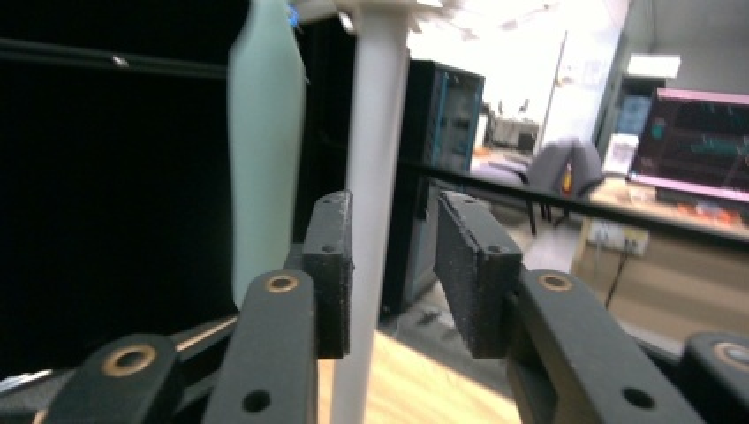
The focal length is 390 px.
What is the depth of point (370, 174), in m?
0.153
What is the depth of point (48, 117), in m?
0.878
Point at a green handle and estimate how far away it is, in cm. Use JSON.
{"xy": [265, 159], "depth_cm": 13.3}
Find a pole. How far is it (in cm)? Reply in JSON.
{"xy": [375, 106], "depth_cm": 14.5}
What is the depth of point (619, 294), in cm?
134.9
